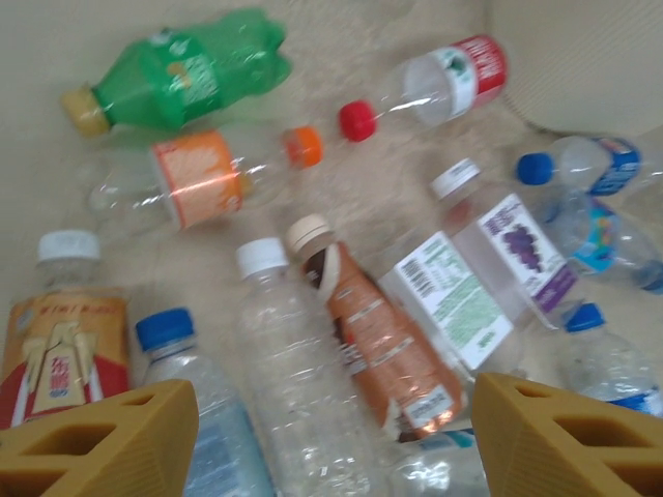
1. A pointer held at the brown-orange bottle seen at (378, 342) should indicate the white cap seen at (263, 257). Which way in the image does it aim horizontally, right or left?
left
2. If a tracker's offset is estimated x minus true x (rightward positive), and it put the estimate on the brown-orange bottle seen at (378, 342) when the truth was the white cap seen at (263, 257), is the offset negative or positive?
positive
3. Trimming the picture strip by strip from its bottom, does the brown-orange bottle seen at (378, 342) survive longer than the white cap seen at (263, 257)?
no
